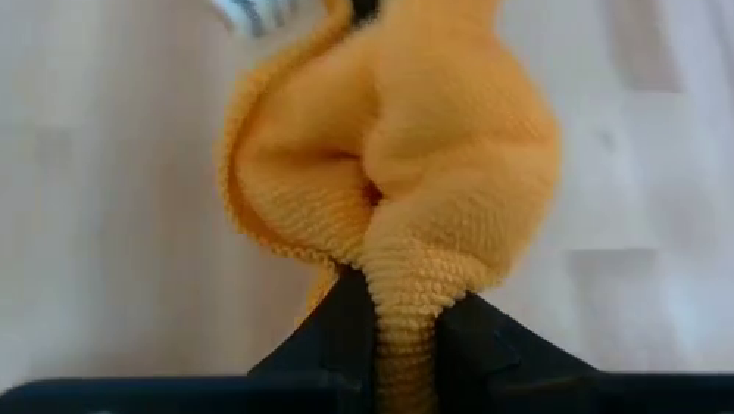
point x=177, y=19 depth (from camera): 7 in
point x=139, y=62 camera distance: 6 in
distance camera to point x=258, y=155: 4 in
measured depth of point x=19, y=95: 6 in
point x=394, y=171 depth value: 4 in
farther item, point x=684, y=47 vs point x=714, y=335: Point x=684, y=47
